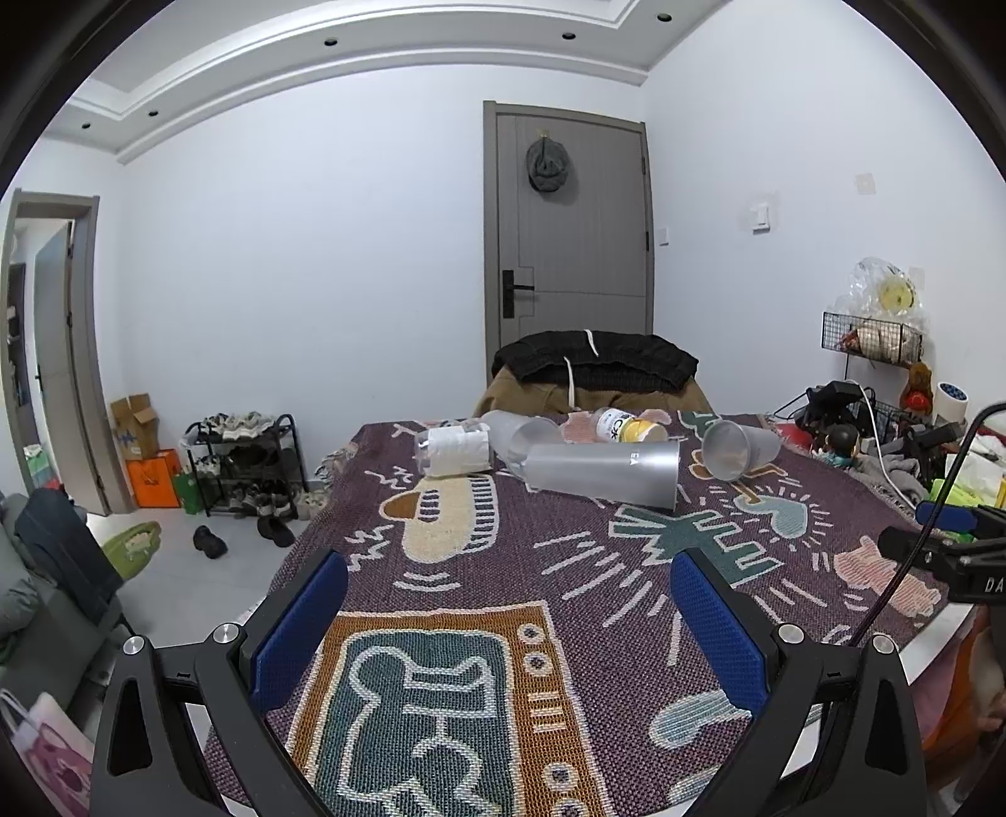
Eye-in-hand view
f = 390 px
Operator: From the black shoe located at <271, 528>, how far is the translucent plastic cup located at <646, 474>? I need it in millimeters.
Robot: 1775 mm.
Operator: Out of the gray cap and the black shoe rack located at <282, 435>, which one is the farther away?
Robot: The black shoe rack.
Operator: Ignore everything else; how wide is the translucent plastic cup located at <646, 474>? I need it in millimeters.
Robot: 67 mm.
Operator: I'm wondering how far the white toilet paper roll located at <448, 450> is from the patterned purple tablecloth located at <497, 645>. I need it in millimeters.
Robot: 301 mm.
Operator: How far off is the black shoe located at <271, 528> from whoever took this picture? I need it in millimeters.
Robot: 1578 mm.
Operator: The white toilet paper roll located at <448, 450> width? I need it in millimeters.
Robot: 88 mm.
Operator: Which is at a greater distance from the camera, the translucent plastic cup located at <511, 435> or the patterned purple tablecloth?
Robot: The translucent plastic cup.
